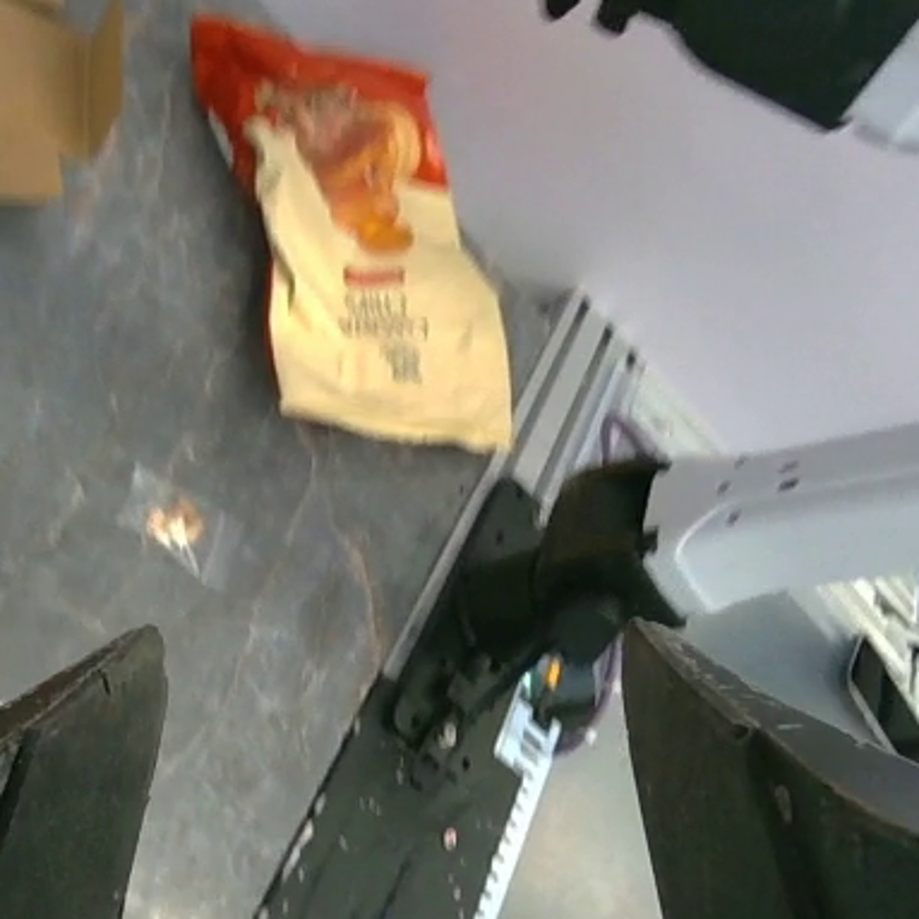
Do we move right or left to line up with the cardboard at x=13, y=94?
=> left
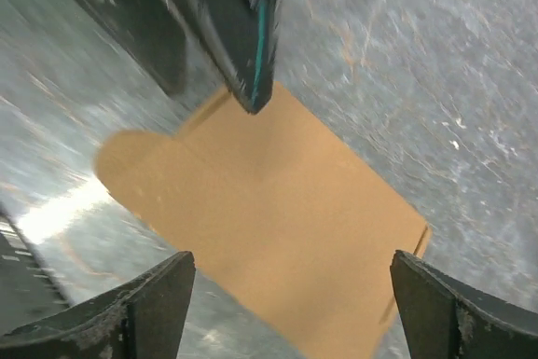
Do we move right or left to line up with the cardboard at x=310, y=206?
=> right
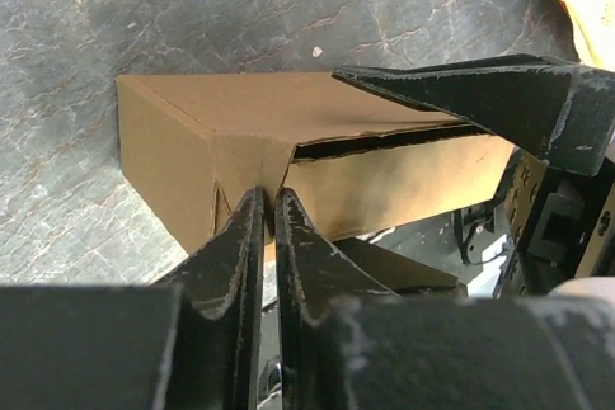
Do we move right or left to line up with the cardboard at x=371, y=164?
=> right
